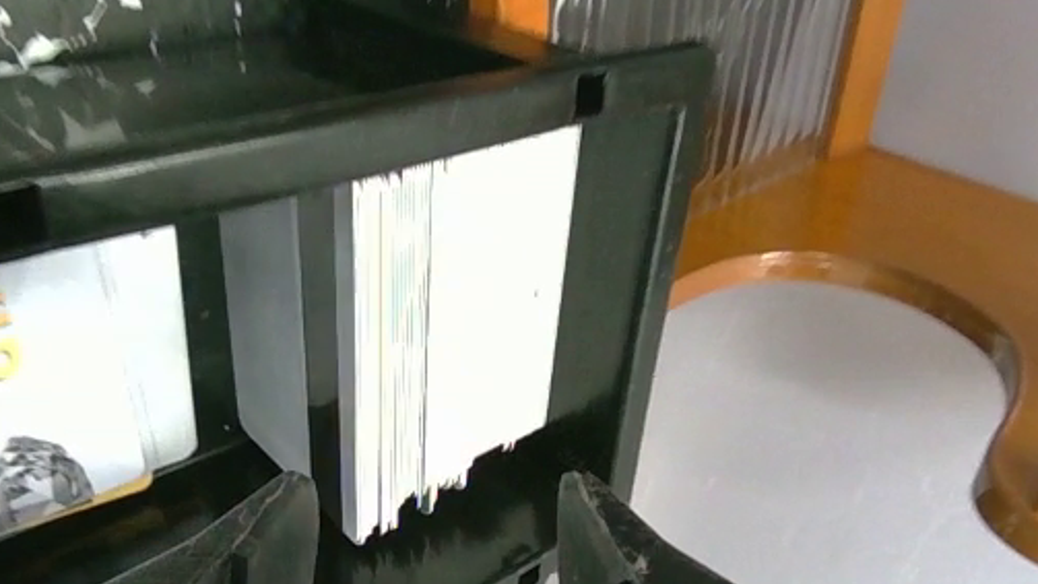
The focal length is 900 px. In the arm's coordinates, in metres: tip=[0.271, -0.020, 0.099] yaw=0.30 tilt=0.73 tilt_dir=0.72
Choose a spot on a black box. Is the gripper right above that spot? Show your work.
Black box: pixel (632, 190)
Spot straight below the gripper: (207, 303)
Offset right in the picture: about 0.067 m
Offset up in the picture: about 0.028 m
Picture right, in the arm's axes = (cos(yaw), sin(yaw)) = (cos(0.30), sin(0.30)) = (0.955, 0.296)
Picture up, in the arm's axes = (-sin(yaw), cos(yaw)) = (-0.296, 0.955)
Move = offset right * picture right + offset up * picture up = 0.067 * (0.955, 0.296) + 0.028 * (-0.296, 0.955) = (0.056, 0.047) m
Goal = tip + move = (0.271, -0.020) + (0.056, 0.047) = (0.327, 0.027) m
Length of the move = sqrt(0.056^2 + 0.047^2) = 0.073 m
Lined up (within 0.02 m)? 0.073 >= 0.02, so no
